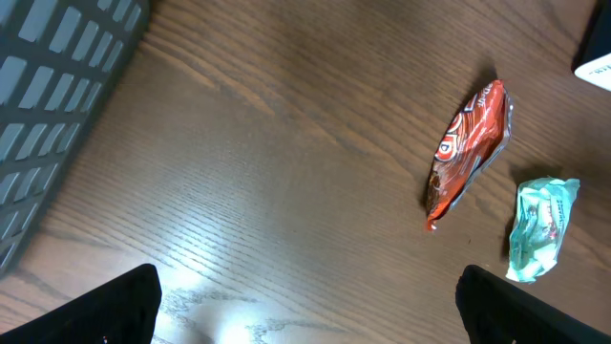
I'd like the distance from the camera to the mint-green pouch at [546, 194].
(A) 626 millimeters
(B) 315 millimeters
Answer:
B
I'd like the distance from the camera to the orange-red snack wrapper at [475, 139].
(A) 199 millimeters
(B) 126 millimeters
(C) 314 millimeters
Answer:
C
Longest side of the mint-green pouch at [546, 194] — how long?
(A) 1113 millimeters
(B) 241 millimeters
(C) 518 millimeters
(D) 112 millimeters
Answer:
D
